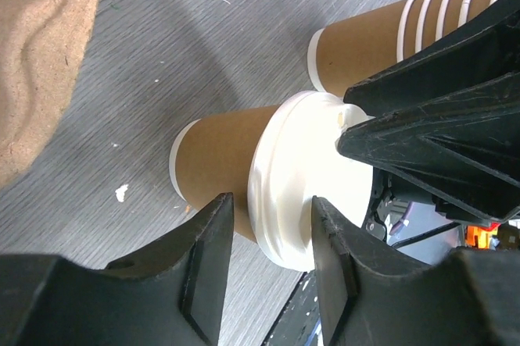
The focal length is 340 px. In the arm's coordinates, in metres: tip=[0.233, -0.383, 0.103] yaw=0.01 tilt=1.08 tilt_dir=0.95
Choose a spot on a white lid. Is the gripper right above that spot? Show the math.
White lid: at (299, 169)
Where the gripper would land: (270, 201)
Gap right in the picture ≈ 0.003 m
Gap up in the picture ≈ 0.014 m
Picture right, in the arm's axes = (cos(yaw), sin(yaw)) = (cos(0.01), sin(0.01)) = (1.000, 0.010)
Picture up, in the arm's axes = (-sin(yaw), cos(yaw)) = (-0.010, 1.000)
Move = gap right × picture right + gap up × picture up = 0.003 × (1.000, 0.010) + 0.014 × (-0.010, 1.000) = (0.003, 0.014) m
Goal = tip + move = (0.233, -0.383) + (0.003, 0.014) = (0.236, -0.369) m
Length of the move = √(0.003² + 0.014²) = 0.014 m
Lined up (within 0.02 m)? 0.014 < 0.02, so yes
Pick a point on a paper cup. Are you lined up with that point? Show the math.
Paper cup: at (213, 151)
Where the gripper would land: (270, 201)
Gap right in the picture ≈ -0.004 m
Gap up in the picture ≈ 0.021 m
Picture right, in the arm's axes = (cos(yaw), sin(yaw)) = (cos(0.01), sin(0.01)) = (1.000, 0.010)
Picture up, in the arm's axes = (-sin(yaw), cos(yaw)) = (-0.010, 1.000)
Move = gap right × picture right + gap up × picture up = -0.004 × (1.000, 0.010) + 0.021 × (-0.010, 1.000) = (-0.004, 0.021) m
Goal = tip + move = (0.233, -0.383) + (-0.004, 0.021) = (0.229, -0.362) m
Length of the move = √((-0.004)² + 0.021²) = 0.021 m
Lined up (within 0.02 m)? 0.021 ≥ 0.02, so no
